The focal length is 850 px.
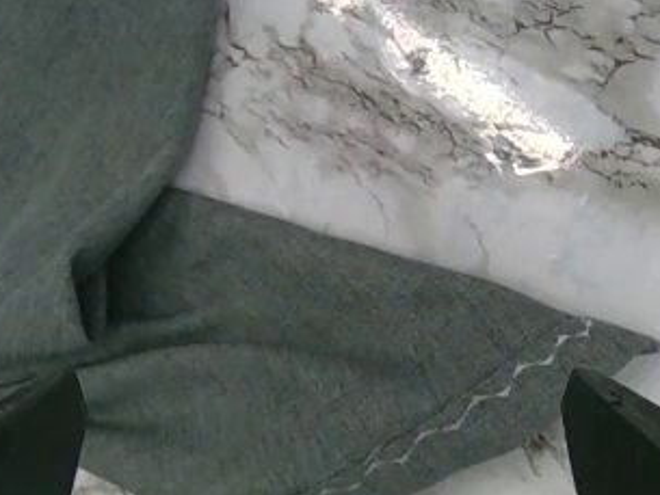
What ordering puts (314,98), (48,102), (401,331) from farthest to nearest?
(48,102) > (314,98) > (401,331)

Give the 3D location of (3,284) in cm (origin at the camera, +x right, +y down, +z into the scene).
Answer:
(-13.8, 1.6, 36.2)

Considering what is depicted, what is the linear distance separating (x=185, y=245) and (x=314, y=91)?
3.42 inches

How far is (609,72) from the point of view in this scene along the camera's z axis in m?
0.32

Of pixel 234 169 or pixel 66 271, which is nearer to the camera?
pixel 66 271

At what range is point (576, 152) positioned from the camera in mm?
325

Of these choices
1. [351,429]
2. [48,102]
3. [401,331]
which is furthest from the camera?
[48,102]

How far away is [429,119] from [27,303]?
177 millimetres

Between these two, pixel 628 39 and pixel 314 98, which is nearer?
pixel 628 39

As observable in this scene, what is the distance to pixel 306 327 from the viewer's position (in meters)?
0.35

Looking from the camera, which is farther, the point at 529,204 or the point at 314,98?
the point at 314,98

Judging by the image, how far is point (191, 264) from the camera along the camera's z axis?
0.37 metres

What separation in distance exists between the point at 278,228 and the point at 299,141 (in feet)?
0.12

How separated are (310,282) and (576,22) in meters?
0.15

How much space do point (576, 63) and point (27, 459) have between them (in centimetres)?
26.7

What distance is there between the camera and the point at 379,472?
1.010 feet

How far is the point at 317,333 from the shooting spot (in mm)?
353

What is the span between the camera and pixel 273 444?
328 mm

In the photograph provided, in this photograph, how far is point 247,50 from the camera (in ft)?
1.23

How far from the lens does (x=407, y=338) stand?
0.33 m

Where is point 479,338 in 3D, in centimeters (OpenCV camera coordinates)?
(5.5, 3.4, 31.2)

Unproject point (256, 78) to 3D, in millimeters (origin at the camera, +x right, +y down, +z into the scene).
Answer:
(-32, -73, 373)

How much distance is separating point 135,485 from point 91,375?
0.05 metres
